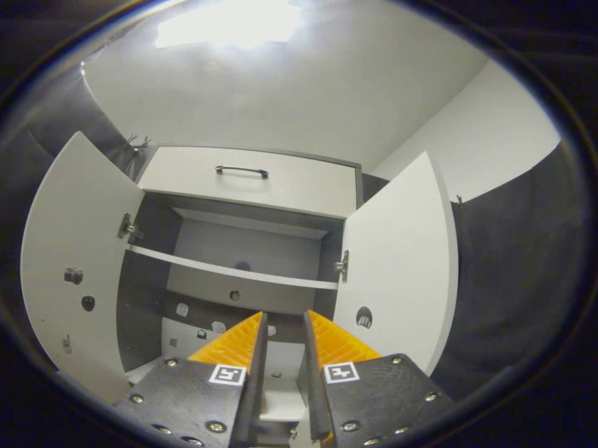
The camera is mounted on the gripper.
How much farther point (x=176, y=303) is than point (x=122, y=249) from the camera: 22.6 centimetres.
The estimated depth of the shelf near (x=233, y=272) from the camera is 34.6 centimetres.
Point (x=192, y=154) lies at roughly 40.2 centimetres from the camera.
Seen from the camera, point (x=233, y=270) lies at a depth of 34.7 centimetres.
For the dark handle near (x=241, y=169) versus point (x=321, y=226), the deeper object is point (x=321, y=226).
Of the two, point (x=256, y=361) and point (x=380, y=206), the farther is point (x=380, y=206).
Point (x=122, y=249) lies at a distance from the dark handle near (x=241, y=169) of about 32.7 centimetres.
